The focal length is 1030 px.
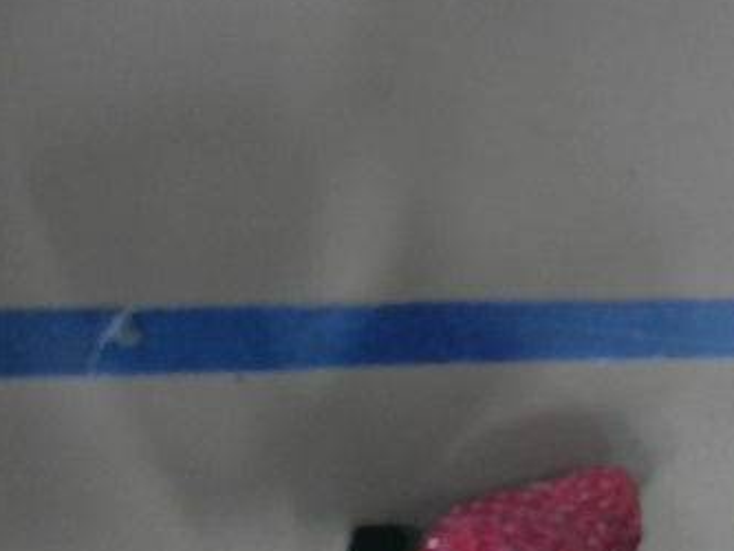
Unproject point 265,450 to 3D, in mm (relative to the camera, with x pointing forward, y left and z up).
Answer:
(135, 13, -23)

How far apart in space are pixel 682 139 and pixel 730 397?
43 mm

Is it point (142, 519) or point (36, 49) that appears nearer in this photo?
point (36, 49)

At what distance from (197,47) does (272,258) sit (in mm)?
26

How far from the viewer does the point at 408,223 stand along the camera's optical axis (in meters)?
0.120

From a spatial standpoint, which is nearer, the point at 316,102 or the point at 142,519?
the point at 316,102

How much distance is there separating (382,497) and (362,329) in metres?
0.029

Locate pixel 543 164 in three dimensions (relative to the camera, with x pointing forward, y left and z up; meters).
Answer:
(0.118, -0.020, 0.013)

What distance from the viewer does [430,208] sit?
0.119 metres

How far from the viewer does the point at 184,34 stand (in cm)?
10.6

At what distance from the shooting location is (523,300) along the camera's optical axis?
0.128 metres

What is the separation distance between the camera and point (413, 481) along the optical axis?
14.2 centimetres

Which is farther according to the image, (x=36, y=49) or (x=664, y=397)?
(x=664, y=397)

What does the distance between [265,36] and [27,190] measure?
3.0cm

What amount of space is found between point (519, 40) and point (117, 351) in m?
0.058

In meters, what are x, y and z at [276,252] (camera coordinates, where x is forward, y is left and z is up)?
(0.120, 0.010, 0.003)

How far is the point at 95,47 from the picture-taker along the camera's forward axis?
0.106 metres

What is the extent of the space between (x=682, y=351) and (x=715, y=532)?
39 mm

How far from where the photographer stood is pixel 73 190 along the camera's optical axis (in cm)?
11.3

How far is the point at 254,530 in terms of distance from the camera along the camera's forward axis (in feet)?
0.468

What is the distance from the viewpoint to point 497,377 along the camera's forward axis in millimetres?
134
